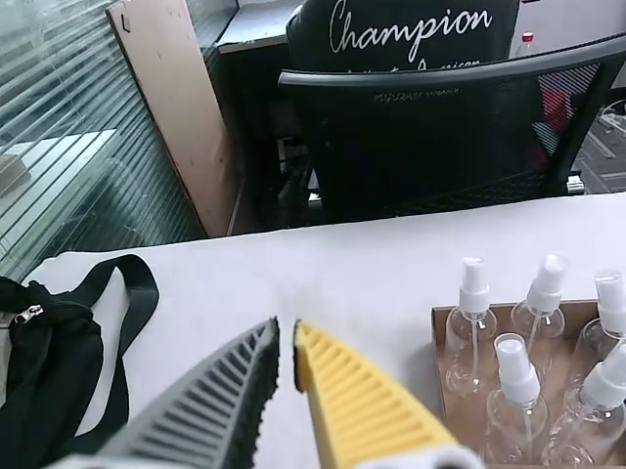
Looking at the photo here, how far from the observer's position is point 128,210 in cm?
101.1

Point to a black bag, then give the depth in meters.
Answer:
(49,353), 0.469 meters

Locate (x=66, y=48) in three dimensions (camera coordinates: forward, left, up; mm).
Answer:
(854, 479, 361)

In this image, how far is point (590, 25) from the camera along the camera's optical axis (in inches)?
73.86

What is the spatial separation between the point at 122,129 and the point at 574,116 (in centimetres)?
90.4

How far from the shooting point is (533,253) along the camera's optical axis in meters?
0.53

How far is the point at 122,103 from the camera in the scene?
102.6 centimetres

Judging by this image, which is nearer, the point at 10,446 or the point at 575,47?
the point at 10,446

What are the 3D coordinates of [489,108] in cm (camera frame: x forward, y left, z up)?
(62.9, -24.9, 17.9)

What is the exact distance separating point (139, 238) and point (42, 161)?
30.2cm

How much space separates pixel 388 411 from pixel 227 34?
6.292 feet

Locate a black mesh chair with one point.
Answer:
(440, 128)

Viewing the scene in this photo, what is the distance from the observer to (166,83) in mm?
1188

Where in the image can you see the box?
[439, 327]

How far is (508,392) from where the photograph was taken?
298 mm

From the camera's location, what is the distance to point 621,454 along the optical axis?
1.119 ft

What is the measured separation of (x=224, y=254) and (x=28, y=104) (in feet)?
1.49

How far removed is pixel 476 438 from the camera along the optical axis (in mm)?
377

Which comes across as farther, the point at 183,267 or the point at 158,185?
the point at 158,185

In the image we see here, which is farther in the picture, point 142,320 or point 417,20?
point 417,20
